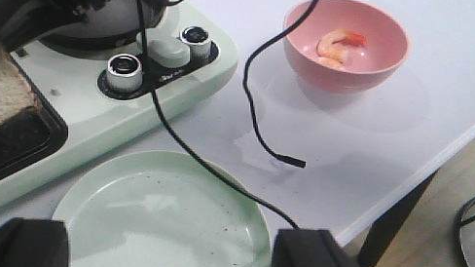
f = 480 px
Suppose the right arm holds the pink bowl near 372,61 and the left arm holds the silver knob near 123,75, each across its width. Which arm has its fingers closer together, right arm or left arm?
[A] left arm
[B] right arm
[A] left arm
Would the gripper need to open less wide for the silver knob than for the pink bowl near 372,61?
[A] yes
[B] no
[A] yes
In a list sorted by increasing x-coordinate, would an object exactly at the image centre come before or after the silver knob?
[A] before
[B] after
[B] after
